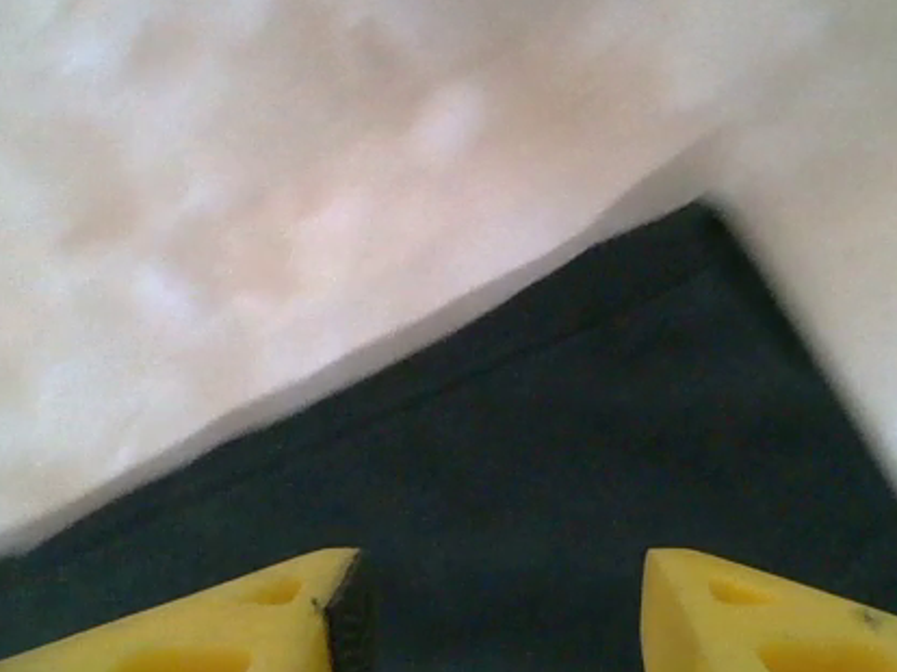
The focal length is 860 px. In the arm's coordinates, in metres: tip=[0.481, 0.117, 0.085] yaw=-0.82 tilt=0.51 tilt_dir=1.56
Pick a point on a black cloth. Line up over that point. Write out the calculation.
Black cloth: at (638, 406)
Spot straight below the gripper: (642, 424)
Gap right in the image ≈ -0.001 m
Gap up in the image ≈ 0.004 m
Image right, in the arm's axes = (cos(yaw), sin(yaw)) = (cos(-0.82), sin(-0.82)) = (0.682, -0.731)
Image up, in the arm's axes = (-sin(yaw), cos(yaw)) = (0.731, 0.682)
Move = gap right × image right + gap up × image up = -0.001 × (0.682, -0.731) + 0.004 × (0.731, 0.682) = (0.002, 0.003) m
Goal = tip + move = (0.481, 0.117) + (0.002, 0.003) = (0.483, 0.120) m
Length of the move = √(0.002² + 0.003²) = 0.004 m
Lined up before moving (within 0.02 m)? 0.004 < 0.02, so yes
